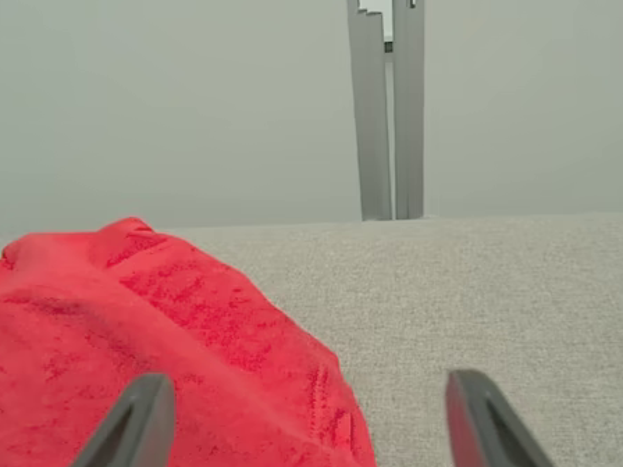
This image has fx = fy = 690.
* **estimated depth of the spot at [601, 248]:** 44.3 centimeters.
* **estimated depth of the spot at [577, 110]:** 76.4 centimeters.
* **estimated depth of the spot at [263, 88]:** 79.7 centimeters.
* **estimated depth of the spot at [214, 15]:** 77.3 centimeters.
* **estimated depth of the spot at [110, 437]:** 8.9 centimeters.
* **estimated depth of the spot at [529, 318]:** 36.6 centimeters.
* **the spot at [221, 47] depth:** 78.6 centimeters.
